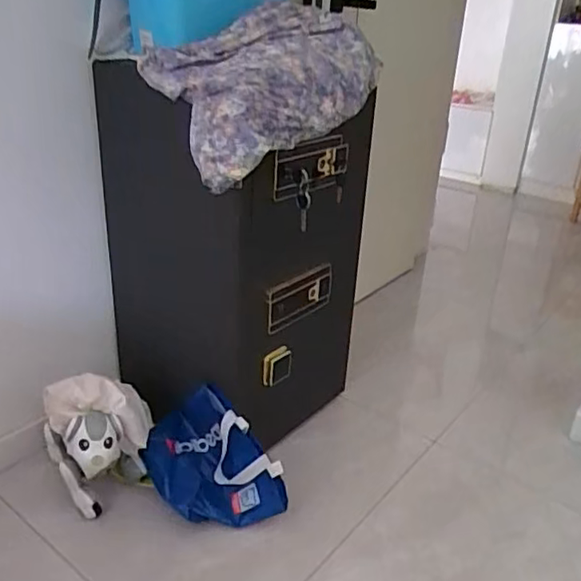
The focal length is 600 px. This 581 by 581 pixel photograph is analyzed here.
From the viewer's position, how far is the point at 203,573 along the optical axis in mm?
1169

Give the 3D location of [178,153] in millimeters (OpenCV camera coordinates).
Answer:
(-213, -260, 1138)

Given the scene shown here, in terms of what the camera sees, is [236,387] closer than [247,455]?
No

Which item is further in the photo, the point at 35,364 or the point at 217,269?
the point at 35,364

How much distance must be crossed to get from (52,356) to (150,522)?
512 mm

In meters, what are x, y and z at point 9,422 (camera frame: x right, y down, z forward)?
(-0.694, 0.325, 1.468)

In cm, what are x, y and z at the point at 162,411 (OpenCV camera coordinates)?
(-33.6, 31.9, 156.6)

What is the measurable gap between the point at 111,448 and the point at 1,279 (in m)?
0.647

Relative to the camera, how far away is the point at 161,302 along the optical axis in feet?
4.610

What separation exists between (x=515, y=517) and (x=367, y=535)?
0.353 m

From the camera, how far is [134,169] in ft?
4.096

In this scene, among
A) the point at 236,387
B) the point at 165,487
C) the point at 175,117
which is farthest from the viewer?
the point at 236,387

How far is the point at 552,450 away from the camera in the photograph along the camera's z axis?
5.110 ft

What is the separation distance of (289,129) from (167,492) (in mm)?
759

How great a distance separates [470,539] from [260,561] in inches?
17.49

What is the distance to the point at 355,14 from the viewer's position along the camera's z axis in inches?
65.17

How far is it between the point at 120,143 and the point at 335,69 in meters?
0.459

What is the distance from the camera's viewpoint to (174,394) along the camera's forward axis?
1.537 metres

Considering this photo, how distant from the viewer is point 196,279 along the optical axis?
1.332m

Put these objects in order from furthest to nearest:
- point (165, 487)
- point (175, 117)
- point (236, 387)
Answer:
point (236, 387), point (165, 487), point (175, 117)

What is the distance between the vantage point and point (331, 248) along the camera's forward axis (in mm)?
1534

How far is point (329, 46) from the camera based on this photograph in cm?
115.3

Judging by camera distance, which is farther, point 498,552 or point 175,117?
point 498,552
